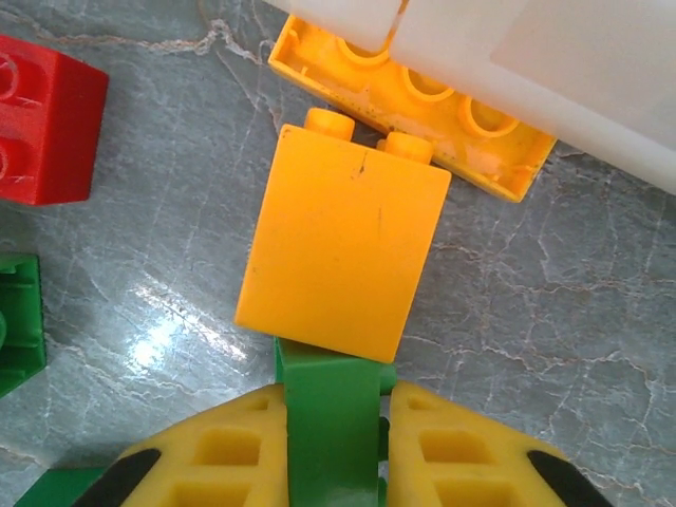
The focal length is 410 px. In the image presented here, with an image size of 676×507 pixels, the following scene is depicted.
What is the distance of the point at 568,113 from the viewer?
0.070 m

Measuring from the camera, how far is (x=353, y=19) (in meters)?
0.068

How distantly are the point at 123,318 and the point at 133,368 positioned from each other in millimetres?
14

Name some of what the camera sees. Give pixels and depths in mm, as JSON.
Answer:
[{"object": "containers", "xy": [549, 53], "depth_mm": 63}, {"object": "orange brick", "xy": [338, 254], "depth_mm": 76}, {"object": "green lego", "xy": [327, 386], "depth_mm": 79}]

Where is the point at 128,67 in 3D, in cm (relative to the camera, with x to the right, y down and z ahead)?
(-5.1, -4.4, 9.8)

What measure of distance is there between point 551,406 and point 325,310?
8.3 centimetres

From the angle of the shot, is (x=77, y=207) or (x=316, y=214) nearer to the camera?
(x=316, y=214)

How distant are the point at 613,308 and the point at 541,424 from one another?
0.039 metres

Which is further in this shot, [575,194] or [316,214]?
[575,194]

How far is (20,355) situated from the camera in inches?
4.18

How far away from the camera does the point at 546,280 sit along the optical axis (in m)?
0.111

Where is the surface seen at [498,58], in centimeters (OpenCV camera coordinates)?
(2.5, -3.1, 6.6)

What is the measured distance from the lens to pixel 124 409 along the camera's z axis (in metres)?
0.114

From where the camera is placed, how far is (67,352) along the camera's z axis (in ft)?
0.363

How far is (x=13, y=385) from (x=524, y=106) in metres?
0.129

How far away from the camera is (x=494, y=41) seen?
64 millimetres

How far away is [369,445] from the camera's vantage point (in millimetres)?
80

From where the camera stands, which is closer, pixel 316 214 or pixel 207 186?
pixel 316 214
